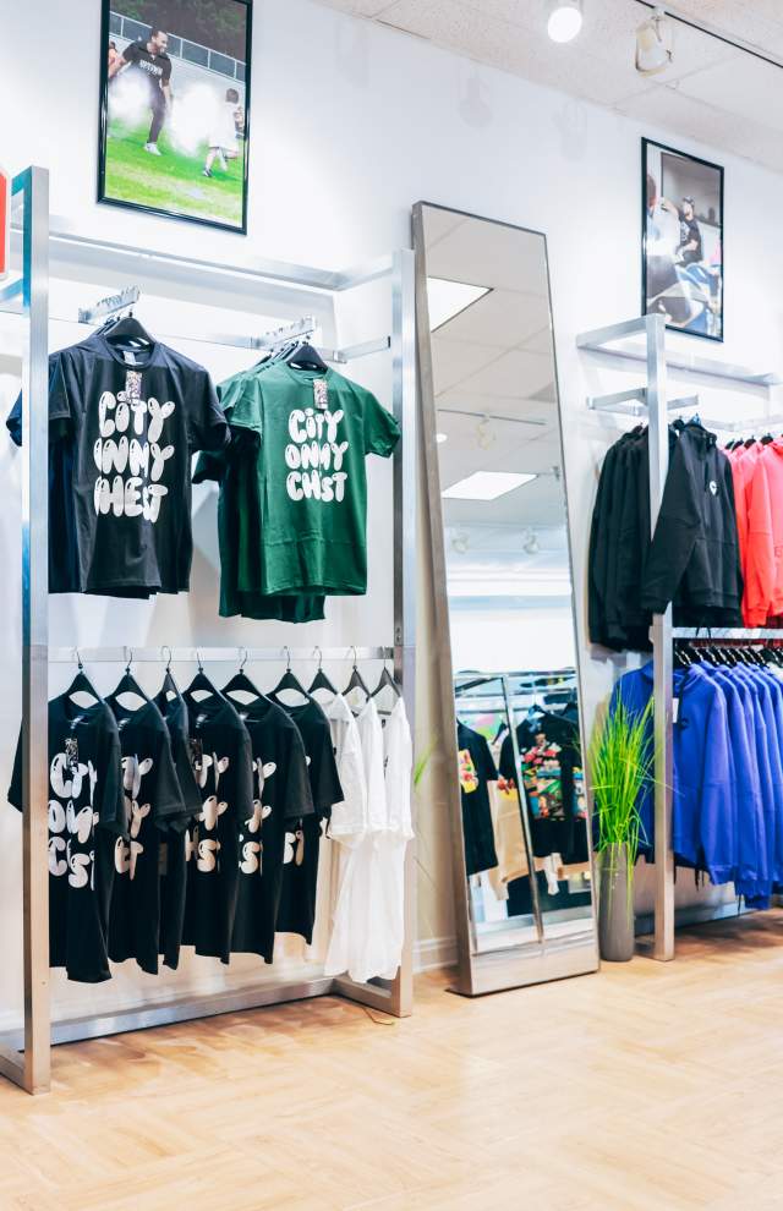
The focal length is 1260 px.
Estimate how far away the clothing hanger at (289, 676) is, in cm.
393.9
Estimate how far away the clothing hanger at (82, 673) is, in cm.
357.6
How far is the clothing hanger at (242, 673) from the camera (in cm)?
387.9
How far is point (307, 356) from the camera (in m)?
3.918
